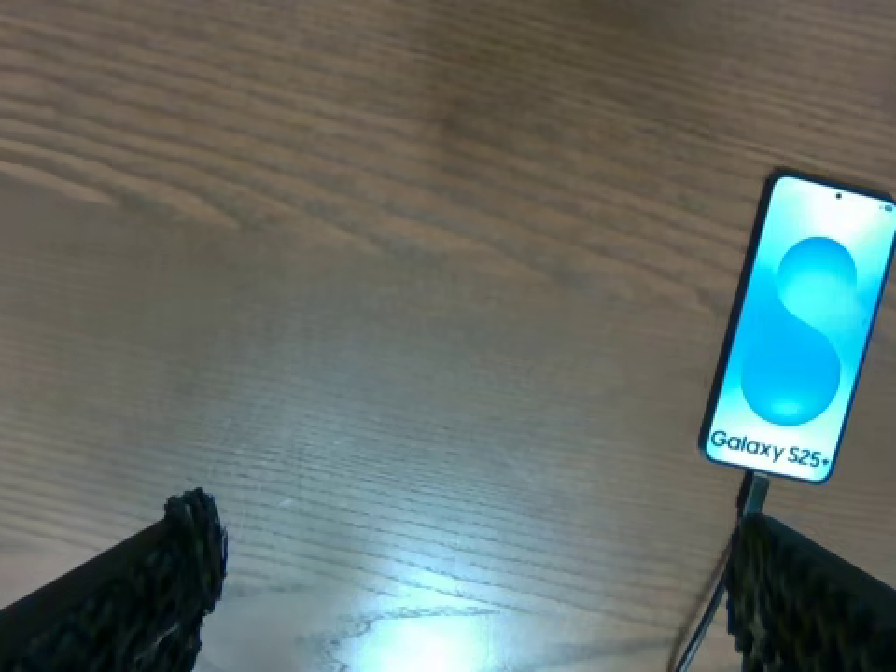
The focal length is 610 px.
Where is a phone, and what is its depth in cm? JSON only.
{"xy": [829, 223], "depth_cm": 31.6}
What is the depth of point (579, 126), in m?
0.31
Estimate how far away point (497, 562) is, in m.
0.33
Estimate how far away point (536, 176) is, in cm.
31.2
